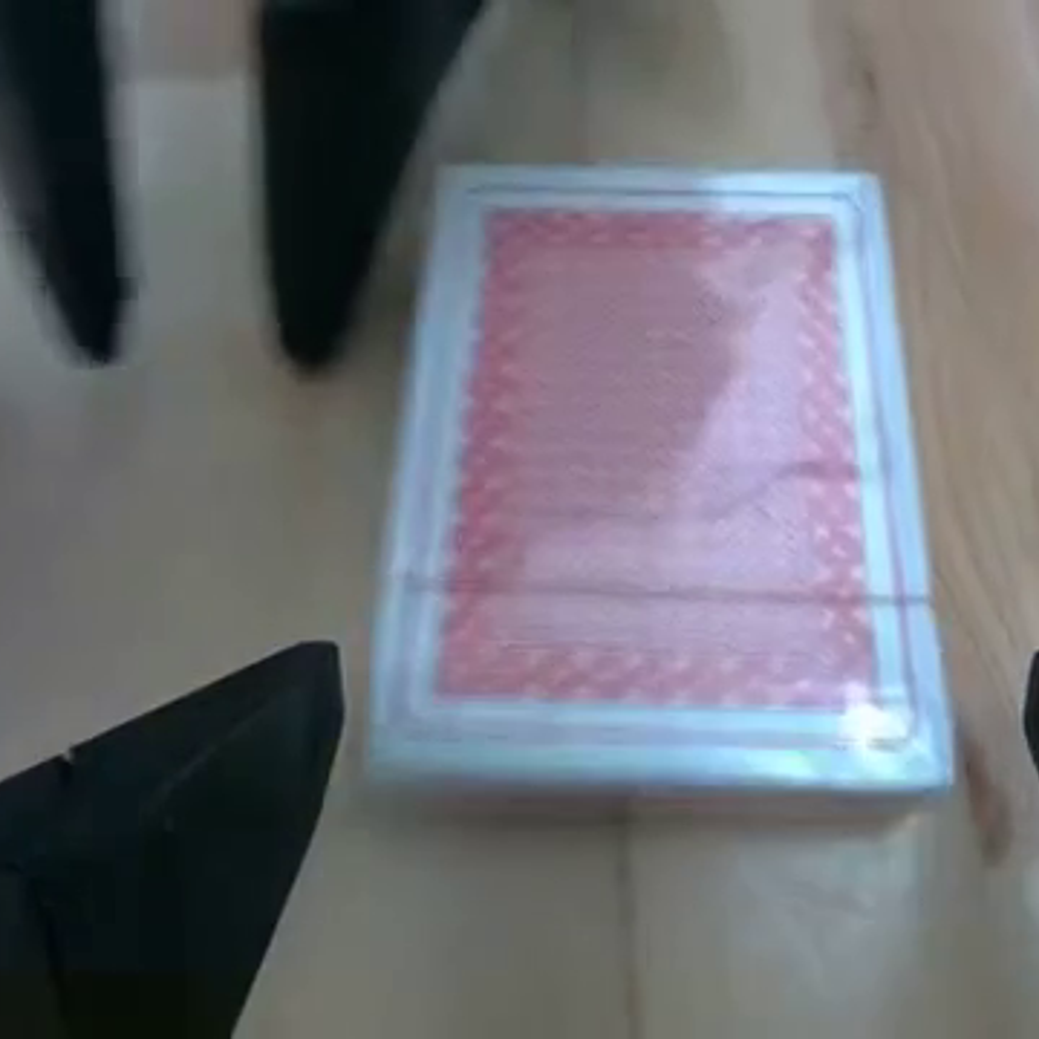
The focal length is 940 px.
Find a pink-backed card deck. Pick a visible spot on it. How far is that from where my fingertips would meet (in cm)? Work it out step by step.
Where the fingertips would meet: pixel (692, 682), depth ≈ 10.9 cm
Pink-backed card deck: pixel (662, 474), depth ≈ 12.2 cm
Ahead = object depth − fingertip depth = 12.2 − 10.9 = 1.3 cm
Right of the fingertips ≈ -0.3 cm
Down from the fingertips ≈ -2.5 cm
Total distance = √(ahead² + right² + down²) = √(1.3² + (-0.3)² + (-2.5)²) = 2.8 cm
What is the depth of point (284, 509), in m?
0.139
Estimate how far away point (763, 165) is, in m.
0.169
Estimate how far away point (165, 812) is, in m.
0.071
